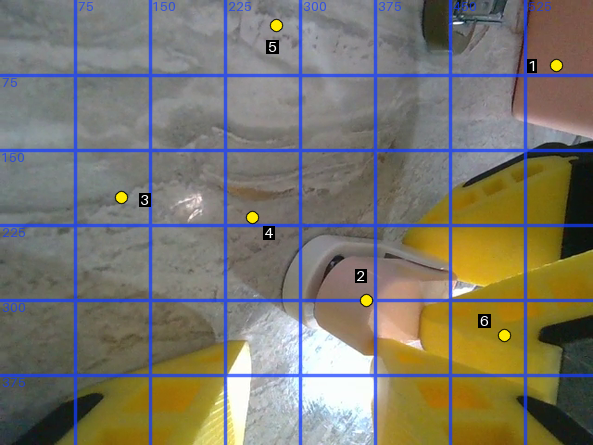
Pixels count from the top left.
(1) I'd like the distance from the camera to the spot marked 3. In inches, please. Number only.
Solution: 2.4
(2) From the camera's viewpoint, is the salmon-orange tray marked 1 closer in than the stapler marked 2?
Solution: no
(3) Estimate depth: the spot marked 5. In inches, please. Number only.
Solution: 2.9
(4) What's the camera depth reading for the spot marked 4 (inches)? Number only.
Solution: 3.3
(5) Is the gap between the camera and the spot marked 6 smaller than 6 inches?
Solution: yes
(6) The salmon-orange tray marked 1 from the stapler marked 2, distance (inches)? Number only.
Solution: 7.6
